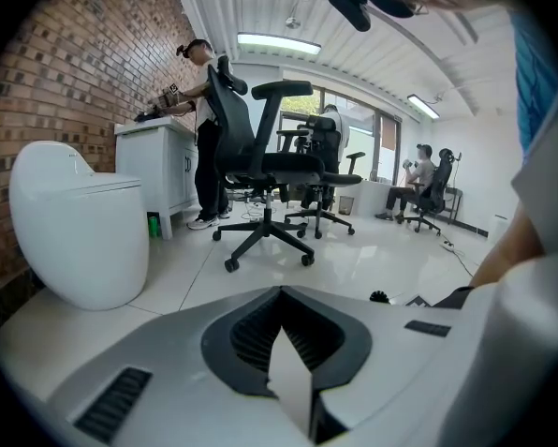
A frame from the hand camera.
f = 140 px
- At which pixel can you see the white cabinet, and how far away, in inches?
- (158, 164), 26.4 in
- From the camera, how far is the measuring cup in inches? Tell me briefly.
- I can't find the measuring cup in this picture.
